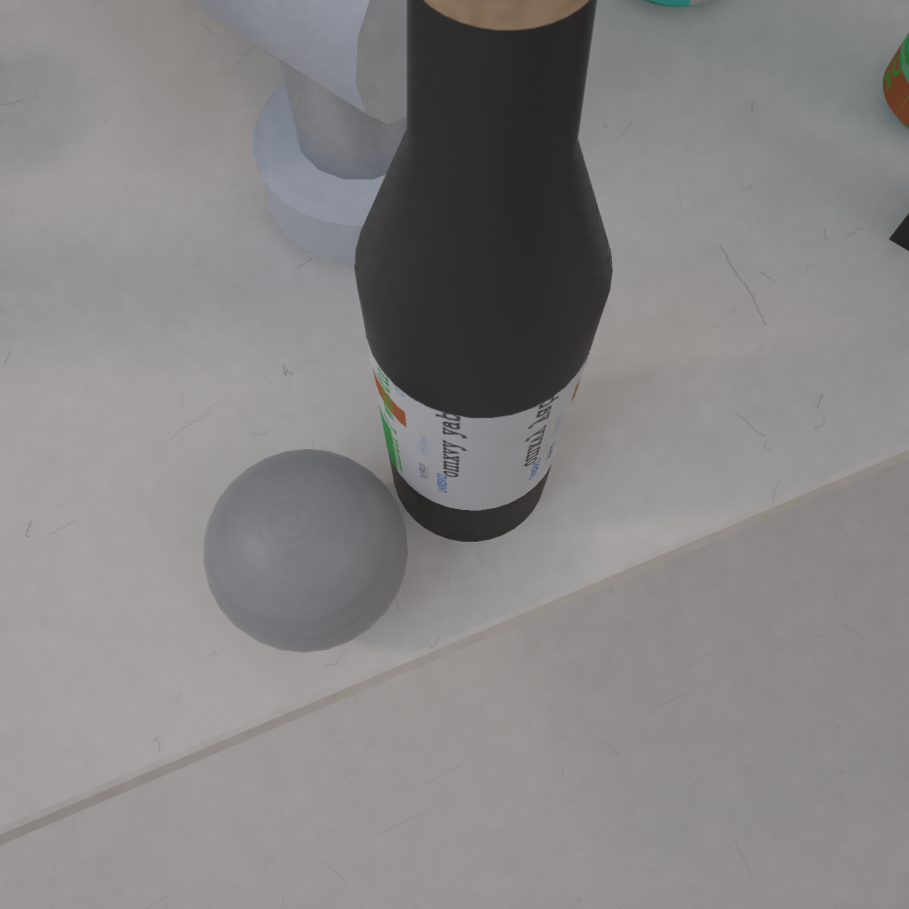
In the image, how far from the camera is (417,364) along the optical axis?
0.182 m

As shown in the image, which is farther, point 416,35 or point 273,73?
point 273,73

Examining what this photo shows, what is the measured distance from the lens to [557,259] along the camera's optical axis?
16.1cm

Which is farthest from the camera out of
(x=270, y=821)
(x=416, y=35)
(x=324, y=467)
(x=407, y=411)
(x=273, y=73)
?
(x=270, y=821)

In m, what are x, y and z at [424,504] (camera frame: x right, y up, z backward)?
(-0.010, -0.017, -0.280)

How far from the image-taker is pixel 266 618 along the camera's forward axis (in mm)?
244

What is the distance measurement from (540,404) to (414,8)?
10.1cm

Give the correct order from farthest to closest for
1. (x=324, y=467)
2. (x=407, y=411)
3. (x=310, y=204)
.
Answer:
(x=310, y=204) → (x=324, y=467) → (x=407, y=411)

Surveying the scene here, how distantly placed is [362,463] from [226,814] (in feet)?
2.678

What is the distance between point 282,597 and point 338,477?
0.040 meters

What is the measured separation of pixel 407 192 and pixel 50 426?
0.230m

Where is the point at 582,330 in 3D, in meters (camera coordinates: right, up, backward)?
(0.028, 0.027, -0.180)

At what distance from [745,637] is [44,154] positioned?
0.960 m

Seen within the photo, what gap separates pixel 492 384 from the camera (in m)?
0.182

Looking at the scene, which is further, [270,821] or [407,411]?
[270,821]

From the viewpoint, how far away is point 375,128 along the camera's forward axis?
0.988 ft

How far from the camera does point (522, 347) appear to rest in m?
0.173

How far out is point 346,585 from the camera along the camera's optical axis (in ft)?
0.798

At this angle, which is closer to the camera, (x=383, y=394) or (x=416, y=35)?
(x=416, y=35)

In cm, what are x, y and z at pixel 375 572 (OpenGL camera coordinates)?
(-2.4, -3.6, -24.9)

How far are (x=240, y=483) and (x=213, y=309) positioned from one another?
11.8 cm

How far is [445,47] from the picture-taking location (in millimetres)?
119

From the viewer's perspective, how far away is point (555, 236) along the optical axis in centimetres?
15.6
